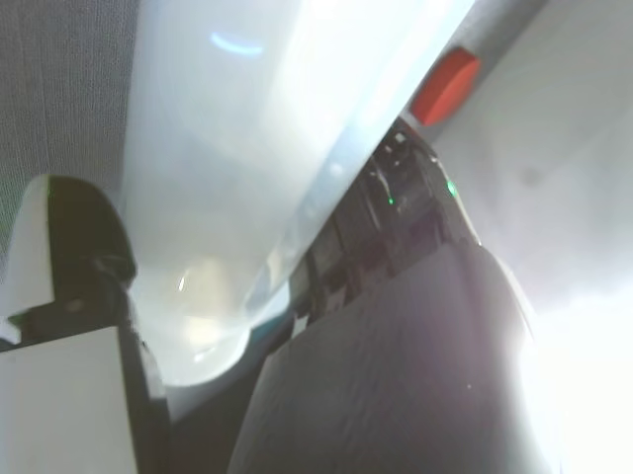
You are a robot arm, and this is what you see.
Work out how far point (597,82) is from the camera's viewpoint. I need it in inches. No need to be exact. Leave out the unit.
10
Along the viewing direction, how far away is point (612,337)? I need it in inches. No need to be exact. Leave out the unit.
11
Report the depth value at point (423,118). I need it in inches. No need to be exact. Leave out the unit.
10
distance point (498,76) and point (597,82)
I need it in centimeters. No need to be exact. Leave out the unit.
8
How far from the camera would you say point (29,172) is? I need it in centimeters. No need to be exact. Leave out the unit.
10
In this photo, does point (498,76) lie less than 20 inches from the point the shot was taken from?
yep
